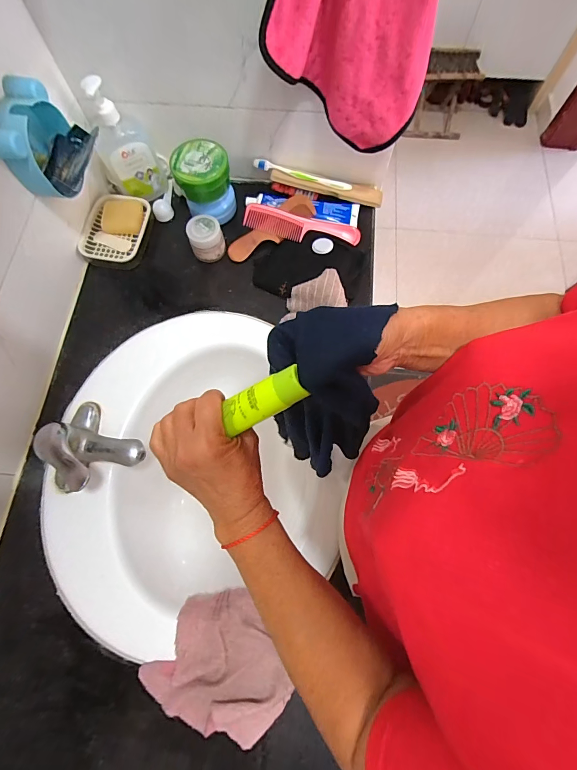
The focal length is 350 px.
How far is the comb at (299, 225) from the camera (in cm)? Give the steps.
Edge pixels: (244, 214), (358, 243)
Real size ≈ 21.1 cm
Size in pixels = √((358 - 244)² + (243 - 214)²) = 118 px
Distance = focal length · real size / size in pixels = 350 · 21.1 / 118 = 62.6 cm
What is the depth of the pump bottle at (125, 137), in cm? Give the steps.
Edge pixels: (80, 81), (159, 198)
Real size ≈ 23.8 cm
Size in pixels = √((159 - 80)² + (198 - 81)²) = 141 px
Distance = focal length · real size / size in pixels = 350 · 23.8 / 141 = 59.1 cm
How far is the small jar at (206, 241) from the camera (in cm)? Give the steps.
Edge pixels: (197, 215), (215, 262)
Real size ≈ 8.8 cm
Size in pixels = √((215 - 197)² + (262 - 215)²) = 50 px
Distance = focal length · real size / size in pixels = 350 · 8.8 / 50 = 61.6 cm
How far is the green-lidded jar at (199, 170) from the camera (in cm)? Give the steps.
Edge pixels: (199, 138), (199, 203)
Real size ≈ 10.9 cm
Size in pixels = 203 - 138 = 65 px
Distance = focal length · real size / size in pixels = 350 · 10.9 / 65 = 58.7 cm
